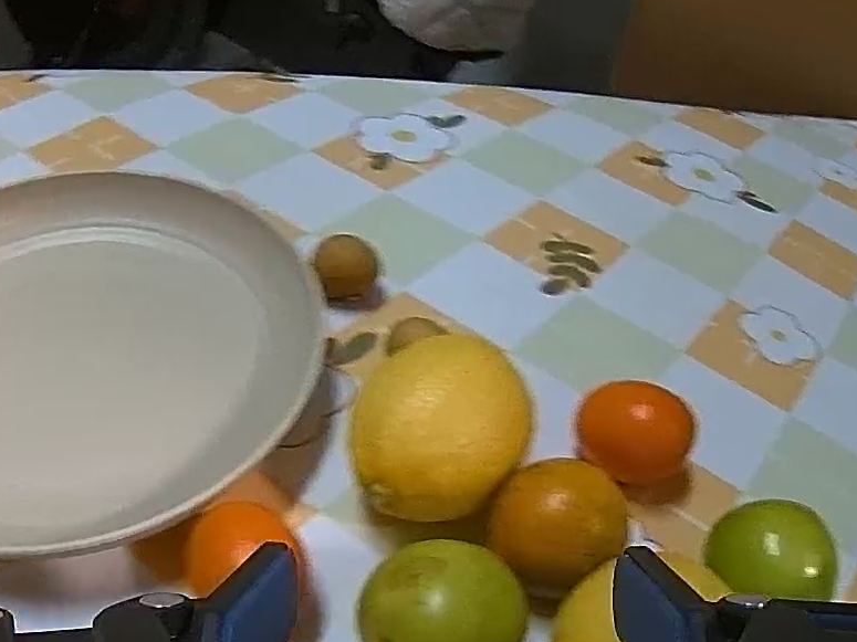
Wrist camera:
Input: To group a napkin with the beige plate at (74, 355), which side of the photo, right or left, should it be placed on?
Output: left
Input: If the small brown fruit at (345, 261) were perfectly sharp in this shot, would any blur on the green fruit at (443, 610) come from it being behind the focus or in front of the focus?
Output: in front of the focus
